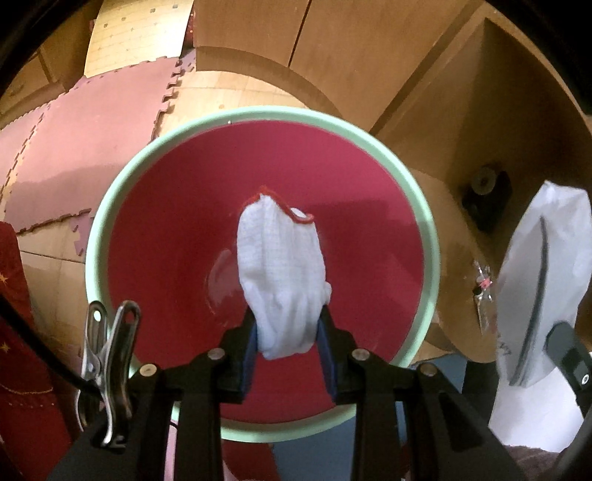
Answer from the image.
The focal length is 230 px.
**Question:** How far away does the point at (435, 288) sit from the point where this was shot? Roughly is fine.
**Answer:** 0.15 m

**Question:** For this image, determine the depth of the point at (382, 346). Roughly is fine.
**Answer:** 0.15 m

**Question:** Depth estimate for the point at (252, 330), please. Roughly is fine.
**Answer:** 0.10 m

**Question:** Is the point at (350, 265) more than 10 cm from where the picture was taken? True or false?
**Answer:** true

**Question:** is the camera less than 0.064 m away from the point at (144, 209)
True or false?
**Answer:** false

